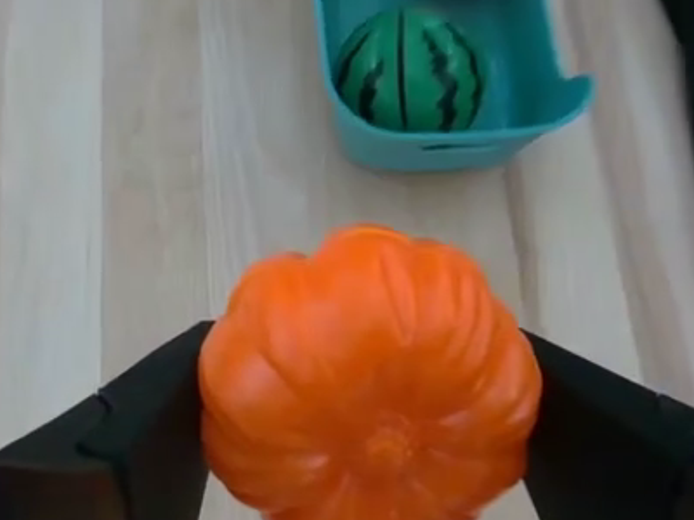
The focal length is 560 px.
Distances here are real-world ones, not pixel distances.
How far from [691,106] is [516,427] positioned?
0.27 meters

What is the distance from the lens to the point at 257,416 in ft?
0.23

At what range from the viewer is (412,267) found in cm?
7.7

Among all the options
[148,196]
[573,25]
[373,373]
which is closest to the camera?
[373,373]

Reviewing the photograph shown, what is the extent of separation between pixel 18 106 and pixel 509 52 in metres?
0.24

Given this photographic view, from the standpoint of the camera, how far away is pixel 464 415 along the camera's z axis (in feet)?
0.24

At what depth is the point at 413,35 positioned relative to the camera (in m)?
0.21

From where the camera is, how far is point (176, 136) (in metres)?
0.26

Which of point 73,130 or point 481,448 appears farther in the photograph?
point 73,130

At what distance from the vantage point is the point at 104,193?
251mm

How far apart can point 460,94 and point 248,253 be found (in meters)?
0.11

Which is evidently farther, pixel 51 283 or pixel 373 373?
pixel 51 283

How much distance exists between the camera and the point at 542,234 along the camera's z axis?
26.3 cm

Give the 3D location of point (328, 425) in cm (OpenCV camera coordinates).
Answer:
(-0.2, 2.1, 7.1)

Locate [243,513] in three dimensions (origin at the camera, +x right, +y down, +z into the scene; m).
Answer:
(-0.042, 0.103, 0.226)

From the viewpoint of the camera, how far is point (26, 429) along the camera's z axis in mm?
226

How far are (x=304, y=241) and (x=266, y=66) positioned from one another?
0.09m

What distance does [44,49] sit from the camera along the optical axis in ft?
0.87

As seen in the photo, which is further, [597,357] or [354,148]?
[597,357]

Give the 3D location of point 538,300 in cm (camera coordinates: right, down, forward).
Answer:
(8.5, 1.8, 25.6)

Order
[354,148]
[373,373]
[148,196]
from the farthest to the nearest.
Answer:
1. [148,196]
2. [354,148]
3. [373,373]

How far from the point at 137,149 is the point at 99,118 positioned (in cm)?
2.5

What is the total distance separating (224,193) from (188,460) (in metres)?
0.19
